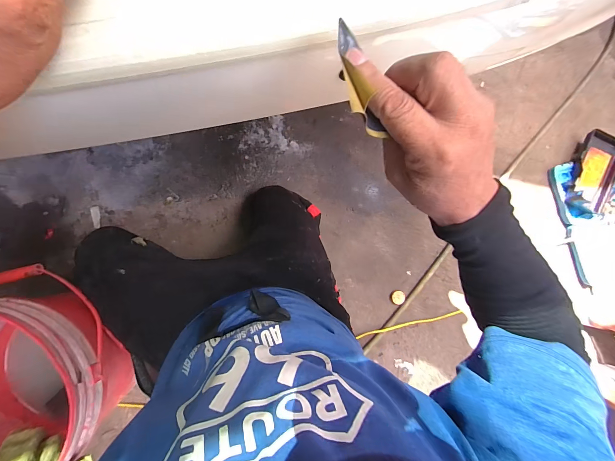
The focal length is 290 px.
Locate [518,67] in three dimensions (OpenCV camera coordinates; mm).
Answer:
(707, -548, 981)

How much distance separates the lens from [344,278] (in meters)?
0.85

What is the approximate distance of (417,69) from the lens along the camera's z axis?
0.565 feet

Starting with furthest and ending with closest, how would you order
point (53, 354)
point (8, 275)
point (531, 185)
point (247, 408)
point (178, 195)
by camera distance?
point (531, 185) > point (178, 195) > point (8, 275) > point (53, 354) > point (247, 408)

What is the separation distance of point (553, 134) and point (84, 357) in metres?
1.39

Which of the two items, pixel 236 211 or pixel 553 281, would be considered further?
pixel 236 211

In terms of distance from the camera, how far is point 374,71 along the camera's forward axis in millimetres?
183

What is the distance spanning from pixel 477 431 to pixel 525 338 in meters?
0.11

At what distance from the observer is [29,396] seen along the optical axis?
64.3 centimetres

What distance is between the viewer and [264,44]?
0.708ft

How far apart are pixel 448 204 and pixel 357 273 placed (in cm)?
67.5

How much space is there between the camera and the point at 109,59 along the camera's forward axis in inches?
7.74

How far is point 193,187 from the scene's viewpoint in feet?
2.67

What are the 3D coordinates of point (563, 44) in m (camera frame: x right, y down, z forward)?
(0.910, -0.660, 1.041)

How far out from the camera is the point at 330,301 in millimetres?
559

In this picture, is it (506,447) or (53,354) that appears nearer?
(506,447)

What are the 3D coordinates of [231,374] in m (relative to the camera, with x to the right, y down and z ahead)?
(-0.069, 0.132, 0.268)

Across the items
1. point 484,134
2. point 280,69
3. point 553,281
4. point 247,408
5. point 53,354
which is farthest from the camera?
point 53,354

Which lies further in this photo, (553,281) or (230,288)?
(230,288)

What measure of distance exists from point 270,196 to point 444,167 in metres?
0.59

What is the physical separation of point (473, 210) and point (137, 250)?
0.58m

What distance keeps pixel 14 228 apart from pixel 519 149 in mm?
1499

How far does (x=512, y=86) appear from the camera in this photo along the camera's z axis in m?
0.99
